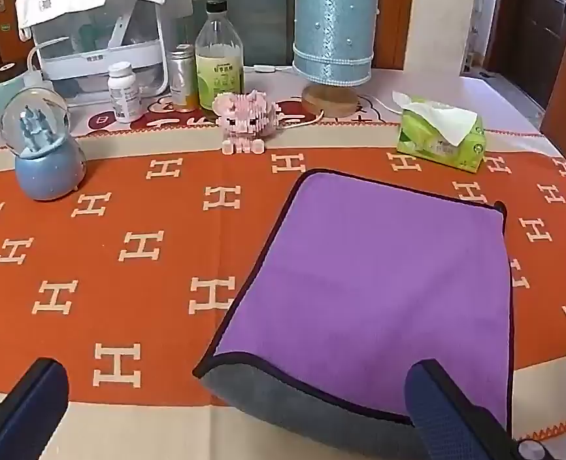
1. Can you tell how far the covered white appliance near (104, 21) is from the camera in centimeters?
around 59.6cm
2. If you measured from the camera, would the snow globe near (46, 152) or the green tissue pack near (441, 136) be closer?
the snow globe
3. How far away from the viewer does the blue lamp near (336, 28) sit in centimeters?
around 55.2cm
